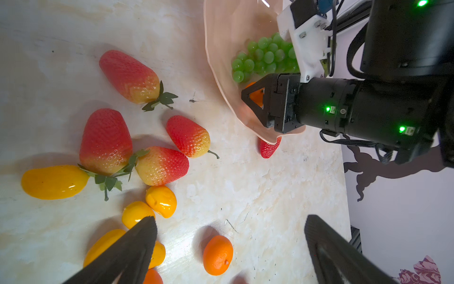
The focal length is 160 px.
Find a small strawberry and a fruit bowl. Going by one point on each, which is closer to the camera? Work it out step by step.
Small strawberry: pixel (134, 80), depth ≈ 15.9 cm
Fruit bowl: pixel (238, 21), depth ≈ 27.1 cm
Comparison: 15.9 < 27.1
Closer to the camera: small strawberry
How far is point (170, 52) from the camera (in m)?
0.214
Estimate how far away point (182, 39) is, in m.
0.226
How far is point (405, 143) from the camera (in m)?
0.136
